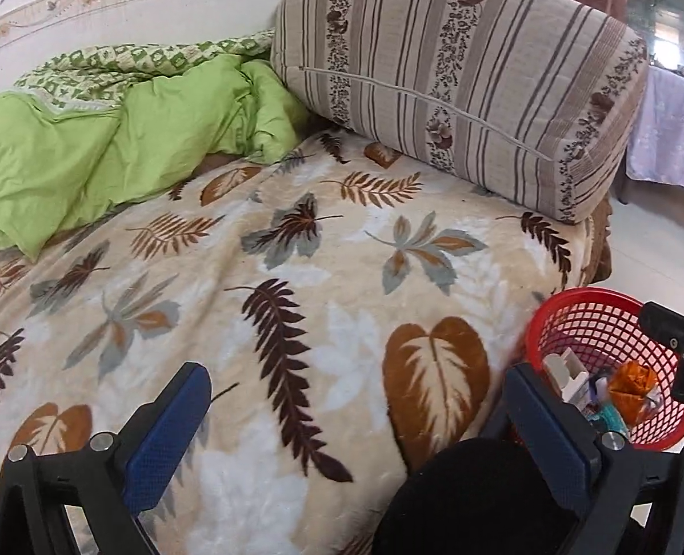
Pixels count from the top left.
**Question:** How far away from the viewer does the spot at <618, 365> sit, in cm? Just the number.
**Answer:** 33.0

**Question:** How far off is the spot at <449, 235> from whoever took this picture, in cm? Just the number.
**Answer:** 43.9

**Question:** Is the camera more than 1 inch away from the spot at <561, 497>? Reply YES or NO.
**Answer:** YES

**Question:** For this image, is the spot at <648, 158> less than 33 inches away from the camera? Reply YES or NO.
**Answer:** NO

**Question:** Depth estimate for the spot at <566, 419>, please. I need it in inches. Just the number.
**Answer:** 2.9

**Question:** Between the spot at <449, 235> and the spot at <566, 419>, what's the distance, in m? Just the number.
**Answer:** 0.386

